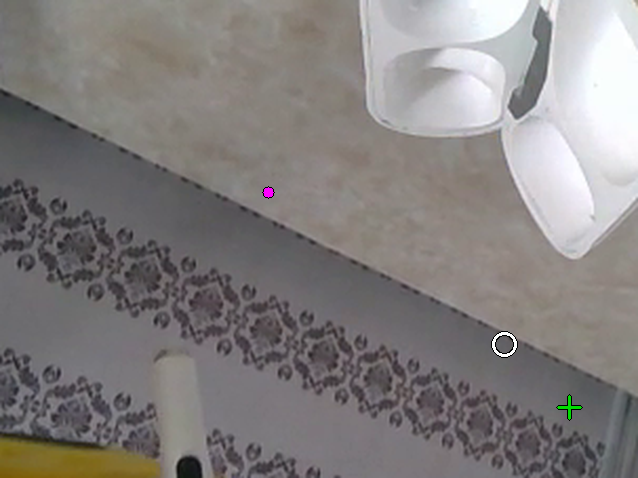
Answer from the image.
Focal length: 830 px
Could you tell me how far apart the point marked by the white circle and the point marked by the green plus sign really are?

10.3 cm

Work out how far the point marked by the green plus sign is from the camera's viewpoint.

87.4 cm

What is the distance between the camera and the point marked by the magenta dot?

69.4 cm

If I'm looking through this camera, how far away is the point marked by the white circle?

87.0 cm

